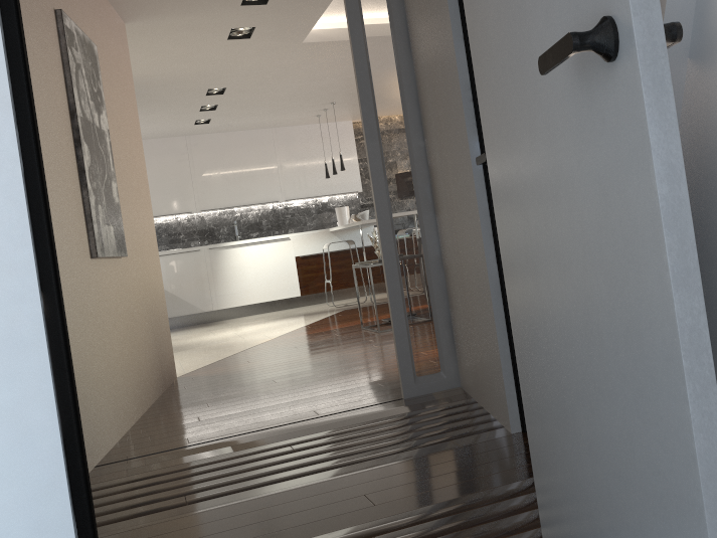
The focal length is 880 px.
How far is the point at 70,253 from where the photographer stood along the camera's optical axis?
3.97 m

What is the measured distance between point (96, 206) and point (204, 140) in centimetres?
803

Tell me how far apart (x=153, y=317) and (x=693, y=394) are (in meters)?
5.10

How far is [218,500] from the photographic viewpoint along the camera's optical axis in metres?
2.97

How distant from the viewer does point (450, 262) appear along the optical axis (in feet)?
13.0

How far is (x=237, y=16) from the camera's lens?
6.55 m

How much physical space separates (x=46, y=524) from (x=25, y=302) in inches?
15.7

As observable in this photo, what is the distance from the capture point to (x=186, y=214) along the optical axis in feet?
41.1

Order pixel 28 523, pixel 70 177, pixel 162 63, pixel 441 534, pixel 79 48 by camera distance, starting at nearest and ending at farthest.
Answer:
1. pixel 28 523
2. pixel 441 534
3. pixel 70 177
4. pixel 79 48
5. pixel 162 63

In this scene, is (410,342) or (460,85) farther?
(410,342)

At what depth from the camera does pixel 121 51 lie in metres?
6.09

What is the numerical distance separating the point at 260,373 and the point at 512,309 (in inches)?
164

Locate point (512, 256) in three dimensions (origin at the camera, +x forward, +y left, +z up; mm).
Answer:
(1867, -327, 25)

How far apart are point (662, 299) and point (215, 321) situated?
11.2 m

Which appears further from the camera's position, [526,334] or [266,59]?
[266,59]

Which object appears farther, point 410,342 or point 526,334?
point 410,342

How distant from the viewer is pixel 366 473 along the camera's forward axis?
116 inches

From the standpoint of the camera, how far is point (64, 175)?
160 inches

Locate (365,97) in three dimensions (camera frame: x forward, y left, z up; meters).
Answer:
(4.12, -0.03, 0.80)

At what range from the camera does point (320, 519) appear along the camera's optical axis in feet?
8.38

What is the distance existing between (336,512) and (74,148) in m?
2.47

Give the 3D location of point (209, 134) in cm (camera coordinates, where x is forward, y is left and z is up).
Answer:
(1233, 198, 183)

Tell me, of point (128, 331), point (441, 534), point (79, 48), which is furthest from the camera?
point (128, 331)
